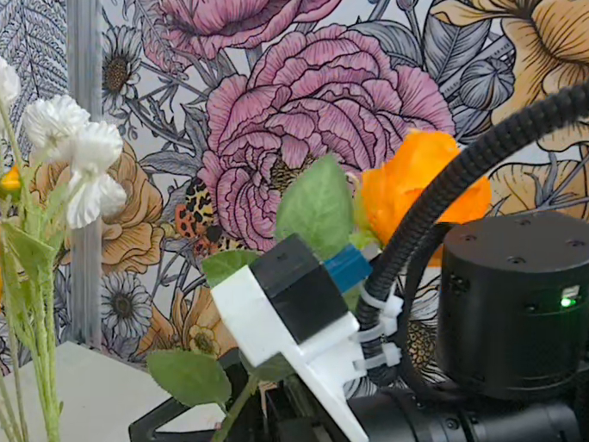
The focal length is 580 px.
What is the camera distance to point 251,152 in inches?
33.38

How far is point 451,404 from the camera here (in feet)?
0.945

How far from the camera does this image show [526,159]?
0.741 metres

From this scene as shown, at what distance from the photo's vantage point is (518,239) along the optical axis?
0.917ft

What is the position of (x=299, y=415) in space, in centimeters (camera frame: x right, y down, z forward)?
(0.1, 9.0, 28.9)

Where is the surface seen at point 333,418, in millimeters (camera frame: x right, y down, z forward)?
(17, 86, 275)

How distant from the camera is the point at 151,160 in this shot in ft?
2.986

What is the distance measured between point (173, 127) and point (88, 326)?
15.13 inches

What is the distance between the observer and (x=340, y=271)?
0.270 m

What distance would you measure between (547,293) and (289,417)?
12.3 centimetres

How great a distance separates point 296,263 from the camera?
243 mm

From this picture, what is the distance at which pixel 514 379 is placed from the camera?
272 mm

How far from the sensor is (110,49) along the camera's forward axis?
0.895m

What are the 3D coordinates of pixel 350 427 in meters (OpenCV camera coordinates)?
(0.023, 0.085, 0.261)
